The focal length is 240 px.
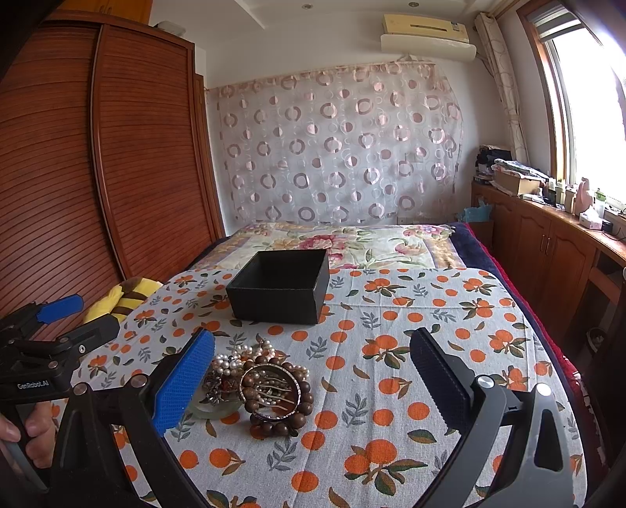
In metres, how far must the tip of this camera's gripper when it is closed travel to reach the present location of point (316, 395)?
0.128

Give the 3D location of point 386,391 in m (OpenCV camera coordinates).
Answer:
(0.074, 0.126, 0.207)

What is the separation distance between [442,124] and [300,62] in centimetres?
138.8

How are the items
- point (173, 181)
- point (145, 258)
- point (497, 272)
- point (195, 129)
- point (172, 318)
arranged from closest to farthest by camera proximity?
point (172, 318) < point (497, 272) < point (145, 258) < point (173, 181) < point (195, 129)

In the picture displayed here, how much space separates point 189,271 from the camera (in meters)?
0.521

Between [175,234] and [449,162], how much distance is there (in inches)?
85.08

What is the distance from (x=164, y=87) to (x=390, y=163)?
1812mm

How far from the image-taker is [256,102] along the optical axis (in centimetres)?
184.1

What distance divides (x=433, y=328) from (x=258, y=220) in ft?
7.408

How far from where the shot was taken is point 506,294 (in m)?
0.296

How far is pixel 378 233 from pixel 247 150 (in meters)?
1.541

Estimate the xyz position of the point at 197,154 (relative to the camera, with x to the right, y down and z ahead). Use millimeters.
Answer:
(-676, -647, 1201)

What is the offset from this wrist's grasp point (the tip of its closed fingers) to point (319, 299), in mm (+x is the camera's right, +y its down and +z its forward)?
(10, 12, 196)

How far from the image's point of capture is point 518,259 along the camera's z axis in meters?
1.163

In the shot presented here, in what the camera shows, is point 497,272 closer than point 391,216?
Yes

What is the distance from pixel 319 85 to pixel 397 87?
68.4 cm

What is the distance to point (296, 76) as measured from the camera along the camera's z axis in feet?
5.511

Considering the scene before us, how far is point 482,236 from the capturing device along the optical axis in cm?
151.8

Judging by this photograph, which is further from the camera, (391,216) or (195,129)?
(391,216)

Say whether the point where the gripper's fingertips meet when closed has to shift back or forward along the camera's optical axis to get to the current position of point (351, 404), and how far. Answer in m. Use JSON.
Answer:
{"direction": "forward", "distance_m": 0.071}

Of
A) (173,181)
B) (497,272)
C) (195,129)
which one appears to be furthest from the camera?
(195,129)

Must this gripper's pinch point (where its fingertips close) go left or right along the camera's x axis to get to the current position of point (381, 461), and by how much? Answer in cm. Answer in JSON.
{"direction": "right", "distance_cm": 5.6}

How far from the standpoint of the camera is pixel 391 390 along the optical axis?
0.206 meters

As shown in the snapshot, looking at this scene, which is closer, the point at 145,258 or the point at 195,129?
the point at 145,258

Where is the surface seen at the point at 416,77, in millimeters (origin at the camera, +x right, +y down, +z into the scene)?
(901, -1617, 1469)

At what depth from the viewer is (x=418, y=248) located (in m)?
1.121

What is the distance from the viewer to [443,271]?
1.278 feet
